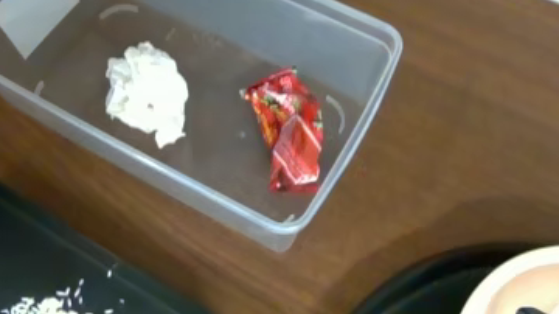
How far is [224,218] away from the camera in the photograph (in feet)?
1.253

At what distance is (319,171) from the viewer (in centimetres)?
42.6

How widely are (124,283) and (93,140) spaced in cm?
11.3

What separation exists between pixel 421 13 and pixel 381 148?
16.6 centimetres

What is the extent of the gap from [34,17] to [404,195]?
35.9 centimetres

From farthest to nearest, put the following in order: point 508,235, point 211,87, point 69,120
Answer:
point 211,87
point 508,235
point 69,120

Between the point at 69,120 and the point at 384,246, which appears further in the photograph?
the point at 384,246

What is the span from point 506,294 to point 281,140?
202 millimetres

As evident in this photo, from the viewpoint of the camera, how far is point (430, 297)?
1.274 ft

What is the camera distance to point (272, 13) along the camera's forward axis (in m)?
0.435

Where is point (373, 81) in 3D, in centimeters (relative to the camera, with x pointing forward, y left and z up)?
(42.2, -7.8, 6.3)

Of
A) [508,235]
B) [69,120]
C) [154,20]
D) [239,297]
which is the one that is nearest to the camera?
[69,120]

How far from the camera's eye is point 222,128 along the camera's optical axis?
17.78 inches

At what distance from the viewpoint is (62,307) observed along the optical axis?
0.379 meters

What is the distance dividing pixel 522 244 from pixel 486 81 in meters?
0.162

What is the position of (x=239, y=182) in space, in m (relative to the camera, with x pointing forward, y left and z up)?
(0.429, 0.034, -0.022)

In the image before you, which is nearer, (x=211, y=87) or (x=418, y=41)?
(x=211, y=87)

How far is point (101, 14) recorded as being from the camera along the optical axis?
1.656 feet

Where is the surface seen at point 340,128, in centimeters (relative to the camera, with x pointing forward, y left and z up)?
(45.3, -5.4, 2.6)

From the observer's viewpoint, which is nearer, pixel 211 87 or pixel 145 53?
pixel 145 53

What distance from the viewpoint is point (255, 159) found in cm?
43.9

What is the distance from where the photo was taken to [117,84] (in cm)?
43.8

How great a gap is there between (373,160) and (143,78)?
0.211m
